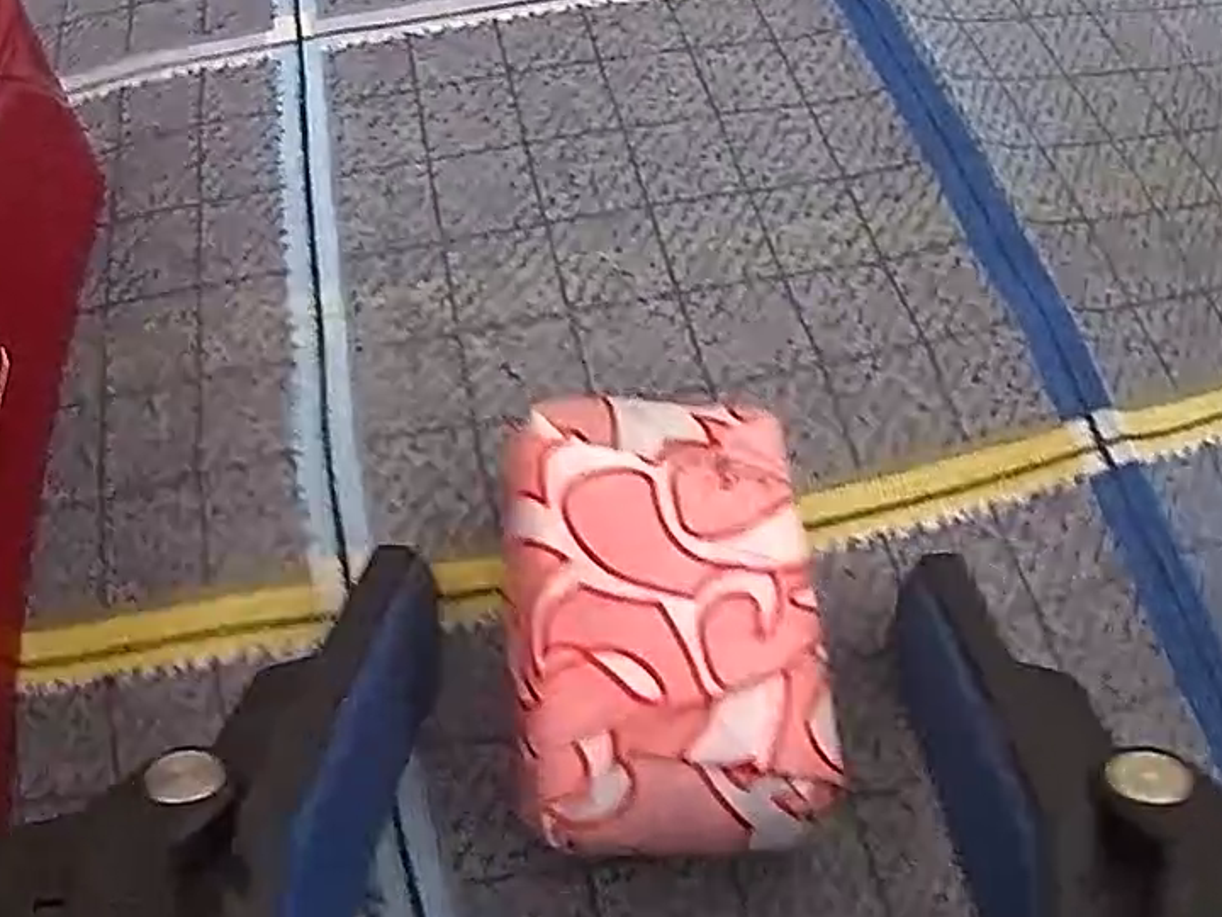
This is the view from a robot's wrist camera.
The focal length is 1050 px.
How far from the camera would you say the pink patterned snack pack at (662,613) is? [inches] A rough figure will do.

Looks like 4 inches.

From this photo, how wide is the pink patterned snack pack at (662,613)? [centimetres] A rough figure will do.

It measures about 3 centimetres.

